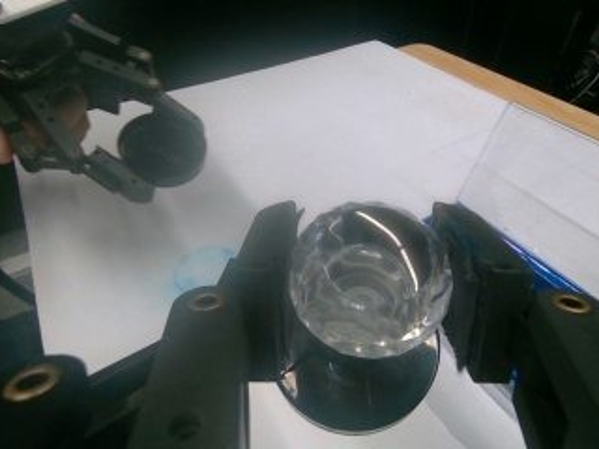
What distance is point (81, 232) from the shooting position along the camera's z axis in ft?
1.075

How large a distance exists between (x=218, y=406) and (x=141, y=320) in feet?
0.766

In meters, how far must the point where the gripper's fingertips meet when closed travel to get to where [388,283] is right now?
0.028

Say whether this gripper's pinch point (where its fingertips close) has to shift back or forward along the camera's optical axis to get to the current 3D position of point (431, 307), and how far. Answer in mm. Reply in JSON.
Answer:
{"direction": "back", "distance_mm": 31}

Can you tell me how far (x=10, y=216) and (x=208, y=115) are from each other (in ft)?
3.724

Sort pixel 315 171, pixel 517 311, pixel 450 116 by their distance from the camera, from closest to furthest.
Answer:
pixel 517 311 → pixel 315 171 → pixel 450 116

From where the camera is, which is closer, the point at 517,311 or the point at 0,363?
the point at 517,311

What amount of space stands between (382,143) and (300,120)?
96 millimetres

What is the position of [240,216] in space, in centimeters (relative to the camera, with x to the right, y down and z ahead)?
(-4.7, -0.7, 33.3)

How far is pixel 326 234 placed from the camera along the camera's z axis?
0.088m

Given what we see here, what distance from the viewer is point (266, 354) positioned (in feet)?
0.261

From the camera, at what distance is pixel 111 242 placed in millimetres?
319

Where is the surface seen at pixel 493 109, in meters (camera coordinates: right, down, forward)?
(0.222, -0.132, 0.449)

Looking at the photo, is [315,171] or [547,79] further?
[547,79]

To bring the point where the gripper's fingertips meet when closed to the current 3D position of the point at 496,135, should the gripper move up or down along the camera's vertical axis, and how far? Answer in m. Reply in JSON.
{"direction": "up", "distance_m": 0.070}

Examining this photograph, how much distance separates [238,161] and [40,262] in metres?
0.177

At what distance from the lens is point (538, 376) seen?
6.5 cm

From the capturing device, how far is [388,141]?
407mm

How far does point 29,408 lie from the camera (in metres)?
0.055

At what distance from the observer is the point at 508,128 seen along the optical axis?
0.273 m

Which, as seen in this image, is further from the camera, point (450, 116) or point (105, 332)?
point (450, 116)

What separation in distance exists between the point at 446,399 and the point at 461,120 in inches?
12.48

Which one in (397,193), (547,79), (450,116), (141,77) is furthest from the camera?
(547,79)

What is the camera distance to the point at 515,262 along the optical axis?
74 mm

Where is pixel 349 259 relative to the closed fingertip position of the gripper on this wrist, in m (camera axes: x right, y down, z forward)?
(-0.007, 0.001, -0.025)

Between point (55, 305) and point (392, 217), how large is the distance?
10.48 inches

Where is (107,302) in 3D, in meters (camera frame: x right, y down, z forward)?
(-0.125, 0.051, 0.276)
